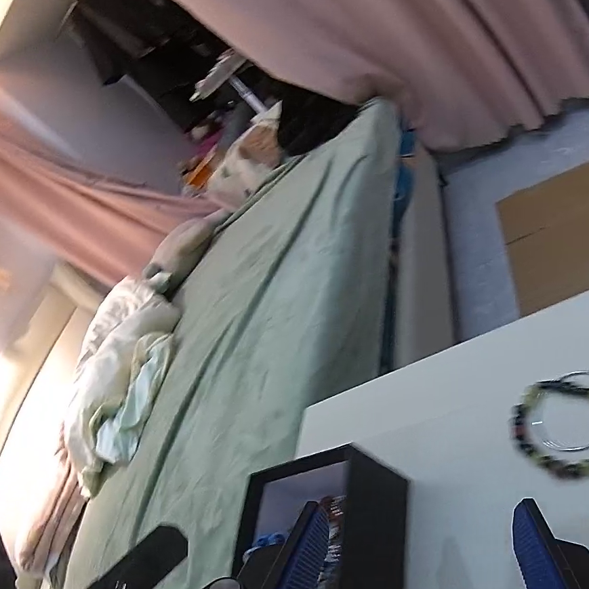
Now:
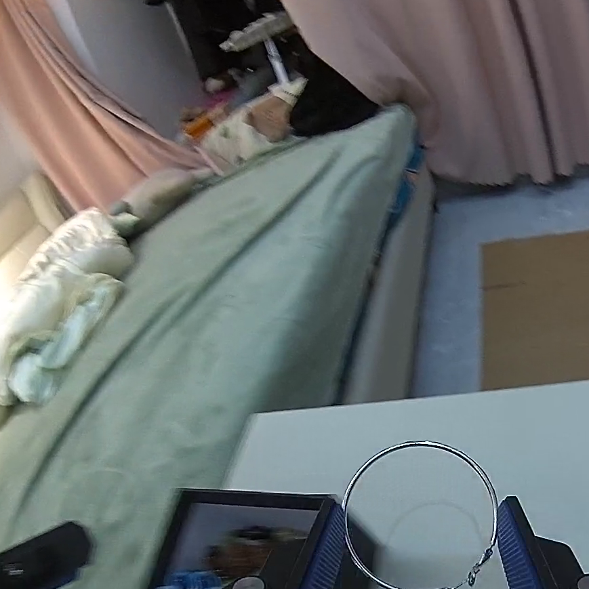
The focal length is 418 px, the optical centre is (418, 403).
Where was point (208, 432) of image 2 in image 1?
[274, 433]
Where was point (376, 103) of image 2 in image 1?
[352, 104]
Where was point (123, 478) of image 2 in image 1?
[213, 492]
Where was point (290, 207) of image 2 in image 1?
[302, 225]
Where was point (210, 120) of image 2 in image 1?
[207, 166]
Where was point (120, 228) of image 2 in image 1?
[156, 287]
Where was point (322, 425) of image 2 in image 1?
[358, 399]
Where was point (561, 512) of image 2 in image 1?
[546, 418]
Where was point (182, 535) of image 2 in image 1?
[259, 510]
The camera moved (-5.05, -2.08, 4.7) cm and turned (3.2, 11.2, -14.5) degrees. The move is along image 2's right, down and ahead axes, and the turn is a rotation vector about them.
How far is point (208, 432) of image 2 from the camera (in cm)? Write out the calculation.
Match in image 1: (274, 433)
Lens distortion: too large to triangulate
Depth ≈ 33.2 cm
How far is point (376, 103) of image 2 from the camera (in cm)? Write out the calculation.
Match in image 1: (352, 104)
Lens distortion: too large to triangulate
Depth ≈ 108.4 cm
